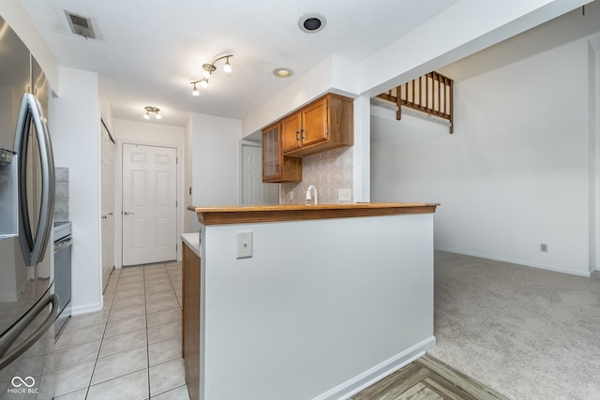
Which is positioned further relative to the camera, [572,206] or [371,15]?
[572,206]

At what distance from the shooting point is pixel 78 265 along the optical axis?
2682 mm

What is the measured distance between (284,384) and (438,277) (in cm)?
298

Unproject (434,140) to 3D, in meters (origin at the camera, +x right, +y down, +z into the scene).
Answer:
(2.56, -1.12, 5.12)

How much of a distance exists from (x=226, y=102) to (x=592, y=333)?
4.38m

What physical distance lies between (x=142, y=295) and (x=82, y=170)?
1.49 metres

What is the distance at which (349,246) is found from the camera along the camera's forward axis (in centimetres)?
148

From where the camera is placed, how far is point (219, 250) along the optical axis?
1.10 m

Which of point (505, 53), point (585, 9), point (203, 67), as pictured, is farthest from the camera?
point (505, 53)

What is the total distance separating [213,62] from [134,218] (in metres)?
3.06

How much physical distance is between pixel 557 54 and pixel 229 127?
191 inches

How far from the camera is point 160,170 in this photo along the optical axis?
15.1 feet

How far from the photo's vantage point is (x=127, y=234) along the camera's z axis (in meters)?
4.36

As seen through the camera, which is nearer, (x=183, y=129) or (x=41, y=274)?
(x=41, y=274)

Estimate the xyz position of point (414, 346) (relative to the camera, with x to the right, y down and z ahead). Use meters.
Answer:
(0.77, 0.98, 1.82)

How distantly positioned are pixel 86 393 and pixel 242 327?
1.17 metres

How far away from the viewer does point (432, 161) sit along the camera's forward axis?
520cm

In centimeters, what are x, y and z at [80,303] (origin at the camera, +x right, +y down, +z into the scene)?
(-216, 101, 265)

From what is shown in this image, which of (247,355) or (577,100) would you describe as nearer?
(247,355)

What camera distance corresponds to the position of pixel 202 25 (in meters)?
2.08

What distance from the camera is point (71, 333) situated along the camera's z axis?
2234mm

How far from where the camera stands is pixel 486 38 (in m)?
1.79

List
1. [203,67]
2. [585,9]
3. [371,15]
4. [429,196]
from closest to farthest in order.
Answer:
[371,15]
[203,67]
[585,9]
[429,196]
